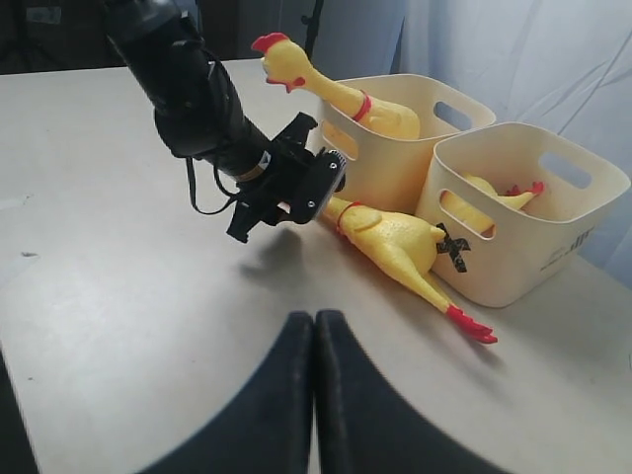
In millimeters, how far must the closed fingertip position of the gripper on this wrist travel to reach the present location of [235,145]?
337

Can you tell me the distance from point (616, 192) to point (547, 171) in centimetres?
11.5

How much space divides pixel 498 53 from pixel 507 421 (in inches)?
26.71

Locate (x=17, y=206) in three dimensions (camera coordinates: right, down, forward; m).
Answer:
(-0.355, -0.011, 0.587)

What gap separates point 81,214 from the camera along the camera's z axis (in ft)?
1.951

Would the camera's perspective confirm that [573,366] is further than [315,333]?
Yes

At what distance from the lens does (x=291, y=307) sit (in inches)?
20.90

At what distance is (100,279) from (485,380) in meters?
0.412

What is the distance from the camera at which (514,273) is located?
1.781 feet

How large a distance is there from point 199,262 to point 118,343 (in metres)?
0.132

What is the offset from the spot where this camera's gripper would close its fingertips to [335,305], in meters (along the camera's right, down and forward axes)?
(0.022, 0.066, 0.423)

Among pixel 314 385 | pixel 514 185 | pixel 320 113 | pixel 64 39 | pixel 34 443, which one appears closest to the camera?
pixel 314 385

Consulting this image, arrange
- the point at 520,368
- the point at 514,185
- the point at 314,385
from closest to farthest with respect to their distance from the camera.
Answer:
the point at 314,385, the point at 520,368, the point at 514,185

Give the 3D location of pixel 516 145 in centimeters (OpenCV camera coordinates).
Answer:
(29.2, -10.2, 70.7)

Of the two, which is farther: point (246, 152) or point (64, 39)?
point (64, 39)

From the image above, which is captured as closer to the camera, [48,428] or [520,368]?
[48,428]

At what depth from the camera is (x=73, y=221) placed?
1.907 feet

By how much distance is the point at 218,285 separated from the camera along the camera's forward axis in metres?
0.538

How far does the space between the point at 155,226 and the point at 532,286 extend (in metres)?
0.469

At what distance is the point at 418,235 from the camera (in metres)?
0.549

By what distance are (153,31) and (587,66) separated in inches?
27.28

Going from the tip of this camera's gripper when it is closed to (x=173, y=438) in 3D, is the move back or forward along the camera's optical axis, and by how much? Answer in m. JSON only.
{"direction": "forward", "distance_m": 0.278}

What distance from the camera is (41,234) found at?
556mm

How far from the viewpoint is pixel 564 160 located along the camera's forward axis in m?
0.683

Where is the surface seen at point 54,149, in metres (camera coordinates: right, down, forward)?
(-0.366, -0.094, 0.693)

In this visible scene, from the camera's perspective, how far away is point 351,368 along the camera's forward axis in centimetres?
8.7

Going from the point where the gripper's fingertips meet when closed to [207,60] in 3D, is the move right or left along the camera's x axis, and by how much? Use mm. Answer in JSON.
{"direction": "left", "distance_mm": 85}
